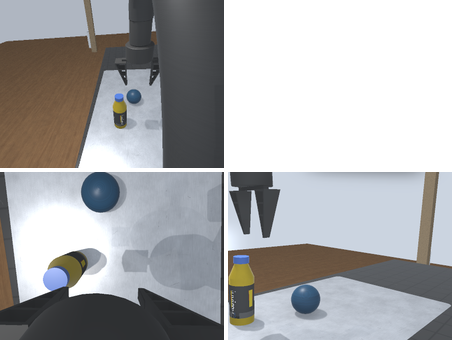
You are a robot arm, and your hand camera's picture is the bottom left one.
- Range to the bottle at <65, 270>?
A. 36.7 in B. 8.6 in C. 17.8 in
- B.
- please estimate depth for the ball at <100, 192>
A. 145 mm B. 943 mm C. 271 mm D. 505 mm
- C.
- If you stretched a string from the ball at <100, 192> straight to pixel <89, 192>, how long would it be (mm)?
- 17 mm
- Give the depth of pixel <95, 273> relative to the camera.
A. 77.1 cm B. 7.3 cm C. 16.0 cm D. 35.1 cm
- D.
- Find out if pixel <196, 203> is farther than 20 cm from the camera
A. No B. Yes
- B.
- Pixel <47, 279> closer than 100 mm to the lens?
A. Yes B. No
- B.
